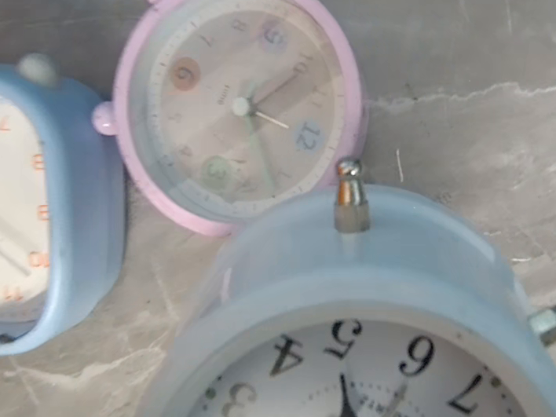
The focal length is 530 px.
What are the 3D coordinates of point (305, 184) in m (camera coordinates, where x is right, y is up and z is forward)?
(0.010, 0.008, 0.181)

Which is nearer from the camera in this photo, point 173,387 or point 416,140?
point 173,387

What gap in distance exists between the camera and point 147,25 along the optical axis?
0.181 m

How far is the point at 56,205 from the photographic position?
0.185 m

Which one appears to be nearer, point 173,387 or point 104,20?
point 173,387

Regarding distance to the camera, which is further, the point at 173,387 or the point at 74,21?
the point at 74,21

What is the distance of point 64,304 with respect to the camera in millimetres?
193

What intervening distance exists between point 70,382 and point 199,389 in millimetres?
164

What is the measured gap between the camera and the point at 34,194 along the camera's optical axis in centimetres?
19.6

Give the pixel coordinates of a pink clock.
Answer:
[243, 101]

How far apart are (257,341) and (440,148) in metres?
0.130

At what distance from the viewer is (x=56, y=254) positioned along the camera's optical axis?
0.187 m

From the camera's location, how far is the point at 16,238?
0.656 ft

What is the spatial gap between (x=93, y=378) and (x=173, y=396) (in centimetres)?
15.6

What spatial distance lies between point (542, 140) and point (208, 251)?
13.6 centimetres

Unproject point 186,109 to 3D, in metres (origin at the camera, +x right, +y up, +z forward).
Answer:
(-0.031, 0.033, 0.192)

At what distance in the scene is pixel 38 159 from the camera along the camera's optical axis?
0.633ft

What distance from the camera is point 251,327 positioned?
0.087 meters
